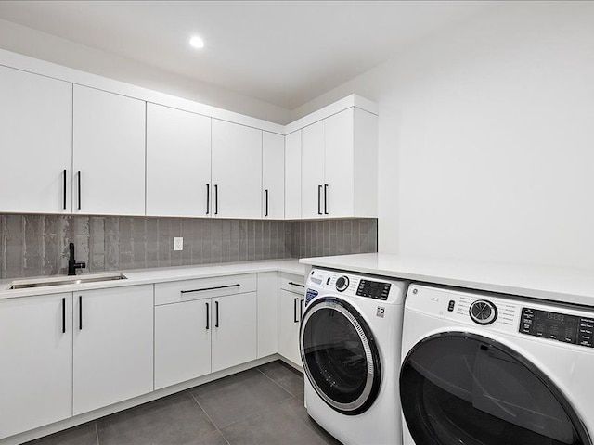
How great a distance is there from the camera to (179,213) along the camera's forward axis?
8.34ft

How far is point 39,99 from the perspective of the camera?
1.95 metres

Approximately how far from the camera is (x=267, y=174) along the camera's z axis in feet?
10.1

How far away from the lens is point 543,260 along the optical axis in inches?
67.5

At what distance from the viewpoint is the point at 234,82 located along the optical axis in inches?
116

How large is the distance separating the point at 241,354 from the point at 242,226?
1.28 metres

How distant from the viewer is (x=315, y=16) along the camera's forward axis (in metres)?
2.03

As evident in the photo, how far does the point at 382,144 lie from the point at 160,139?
5.96 feet

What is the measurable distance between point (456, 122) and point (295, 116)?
6.39ft

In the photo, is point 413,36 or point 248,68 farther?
point 248,68

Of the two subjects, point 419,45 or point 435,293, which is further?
point 419,45

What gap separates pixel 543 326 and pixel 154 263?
8.77 feet

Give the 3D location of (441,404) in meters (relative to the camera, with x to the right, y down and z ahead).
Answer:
(0.57, 0.72, 1.22)

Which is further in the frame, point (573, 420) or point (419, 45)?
point (419, 45)

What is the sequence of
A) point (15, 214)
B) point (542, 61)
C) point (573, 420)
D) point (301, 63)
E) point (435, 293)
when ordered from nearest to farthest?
point (573, 420), point (435, 293), point (542, 61), point (15, 214), point (301, 63)

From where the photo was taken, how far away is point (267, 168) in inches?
121

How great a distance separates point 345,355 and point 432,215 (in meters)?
1.22

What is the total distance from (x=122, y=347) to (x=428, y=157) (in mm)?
2489

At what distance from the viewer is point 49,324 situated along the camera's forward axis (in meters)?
1.78

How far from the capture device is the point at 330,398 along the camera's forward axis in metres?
1.71

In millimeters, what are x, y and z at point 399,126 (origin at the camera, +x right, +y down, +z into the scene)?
(824, -772, 2480)

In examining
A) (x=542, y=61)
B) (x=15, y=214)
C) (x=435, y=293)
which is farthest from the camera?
(x=15, y=214)

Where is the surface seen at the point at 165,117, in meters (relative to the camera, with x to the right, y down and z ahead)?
(-1.05, -0.84, 2.47)
